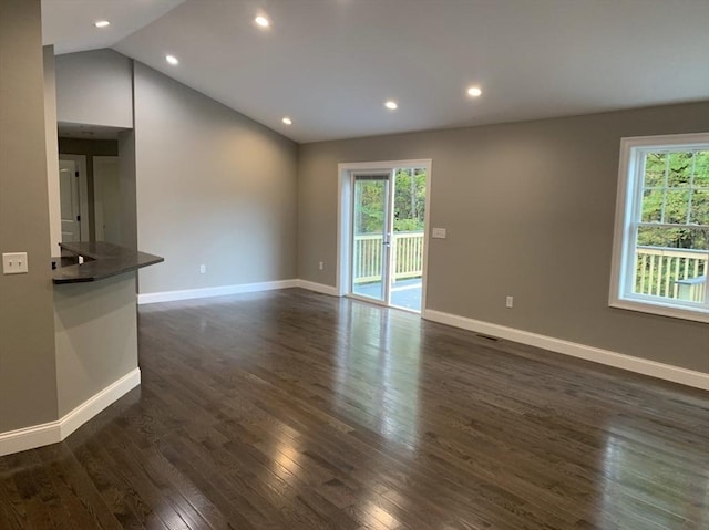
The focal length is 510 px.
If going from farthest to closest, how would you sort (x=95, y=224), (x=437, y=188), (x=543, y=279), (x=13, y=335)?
1. (x=95, y=224)
2. (x=437, y=188)
3. (x=543, y=279)
4. (x=13, y=335)

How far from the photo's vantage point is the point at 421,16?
3998mm

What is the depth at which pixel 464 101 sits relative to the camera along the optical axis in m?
5.31

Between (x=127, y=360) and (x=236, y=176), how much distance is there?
4424 mm

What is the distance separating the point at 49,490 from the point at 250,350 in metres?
2.58

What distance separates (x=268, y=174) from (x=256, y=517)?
6.46m

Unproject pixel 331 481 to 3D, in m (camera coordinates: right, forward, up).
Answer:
(-0.12, 2.71, -1.16)

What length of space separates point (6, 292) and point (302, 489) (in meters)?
1.95

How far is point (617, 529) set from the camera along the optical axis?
7.79ft

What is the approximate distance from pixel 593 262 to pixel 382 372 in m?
2.36

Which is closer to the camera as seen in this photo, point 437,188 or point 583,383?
point 583,383

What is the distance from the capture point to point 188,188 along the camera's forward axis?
23.9 feet

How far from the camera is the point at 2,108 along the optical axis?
2684 mm

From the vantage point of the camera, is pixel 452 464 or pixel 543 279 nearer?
pixel 452 464

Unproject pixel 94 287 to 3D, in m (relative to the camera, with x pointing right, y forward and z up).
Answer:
(-1.73, 3.37, -0.15)

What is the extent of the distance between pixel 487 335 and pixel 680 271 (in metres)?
2.05

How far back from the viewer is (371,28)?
4398 millimetres

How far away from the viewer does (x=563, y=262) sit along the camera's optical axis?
5.21m

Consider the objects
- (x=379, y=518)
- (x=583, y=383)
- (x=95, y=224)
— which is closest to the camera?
(x=379, y=518)

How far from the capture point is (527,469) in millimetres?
2912

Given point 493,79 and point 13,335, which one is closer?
point 13,335

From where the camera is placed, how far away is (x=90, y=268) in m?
3.32

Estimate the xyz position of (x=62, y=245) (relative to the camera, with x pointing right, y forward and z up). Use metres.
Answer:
(-2.79, 4.82, 0.19)
